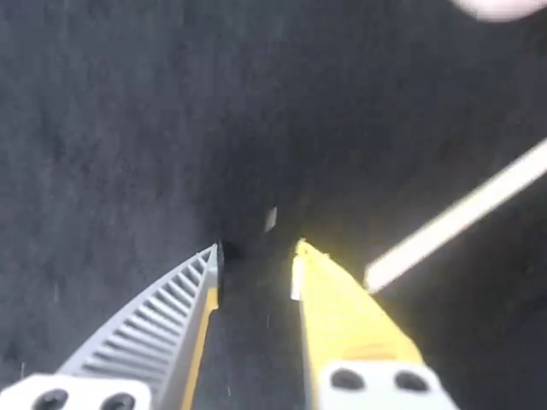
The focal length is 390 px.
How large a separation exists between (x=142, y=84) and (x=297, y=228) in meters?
0.064

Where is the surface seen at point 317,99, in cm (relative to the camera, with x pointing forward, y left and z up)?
(11.4, -1.6, 2.9)

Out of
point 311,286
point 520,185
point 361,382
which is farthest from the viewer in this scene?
point 520,185

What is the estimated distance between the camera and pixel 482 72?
0.113 metres

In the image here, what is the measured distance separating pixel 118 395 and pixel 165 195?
65mm

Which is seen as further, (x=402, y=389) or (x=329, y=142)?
(x=329, y=142)

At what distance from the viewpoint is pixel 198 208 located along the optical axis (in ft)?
0.407

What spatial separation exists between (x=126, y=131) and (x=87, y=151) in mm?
14

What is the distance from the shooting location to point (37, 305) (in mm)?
133

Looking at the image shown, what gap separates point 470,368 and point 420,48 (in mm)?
117

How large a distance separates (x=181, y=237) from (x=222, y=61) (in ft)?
0.185

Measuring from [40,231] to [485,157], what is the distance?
14.2cm

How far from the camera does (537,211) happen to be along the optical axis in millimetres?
127

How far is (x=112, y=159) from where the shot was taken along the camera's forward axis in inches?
4.63

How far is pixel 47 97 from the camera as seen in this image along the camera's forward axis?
0.363 ft

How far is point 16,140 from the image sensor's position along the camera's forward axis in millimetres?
114

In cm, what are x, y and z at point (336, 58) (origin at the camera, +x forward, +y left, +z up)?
(11.1, -2.1, 4.0)

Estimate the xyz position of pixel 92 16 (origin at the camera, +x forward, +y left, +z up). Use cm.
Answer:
(10.4, 4.6, 4.9)

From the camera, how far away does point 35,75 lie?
0.108 metres

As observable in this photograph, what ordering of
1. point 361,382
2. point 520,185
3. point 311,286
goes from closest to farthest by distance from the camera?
point 361,382 < point 311,286 < point 520,185

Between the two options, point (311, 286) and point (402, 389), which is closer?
point (402, 389)

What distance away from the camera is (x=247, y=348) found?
14.2 centimetres

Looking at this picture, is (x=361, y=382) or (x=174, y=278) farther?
(x=174, y=278)
